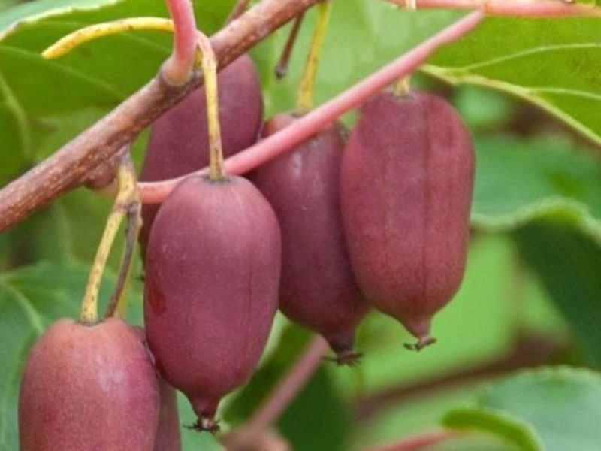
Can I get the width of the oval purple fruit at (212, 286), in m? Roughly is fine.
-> 0.02 meters
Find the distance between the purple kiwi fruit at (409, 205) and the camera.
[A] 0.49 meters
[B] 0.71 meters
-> [A] 0.49 meters
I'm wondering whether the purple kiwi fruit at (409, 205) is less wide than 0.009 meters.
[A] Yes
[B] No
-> [B] No
